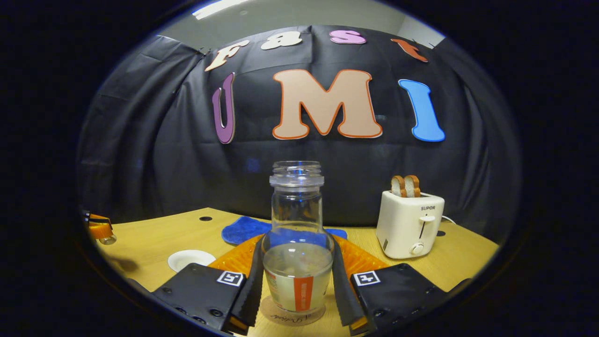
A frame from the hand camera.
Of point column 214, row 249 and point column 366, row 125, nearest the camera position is point column 214, row 249.
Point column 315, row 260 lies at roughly 8.8 cm from the camera.
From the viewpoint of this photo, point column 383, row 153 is 39.6 cm away.
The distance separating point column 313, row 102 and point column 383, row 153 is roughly 30.1 cm.
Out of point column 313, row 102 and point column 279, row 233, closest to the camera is point column 279, row 233.
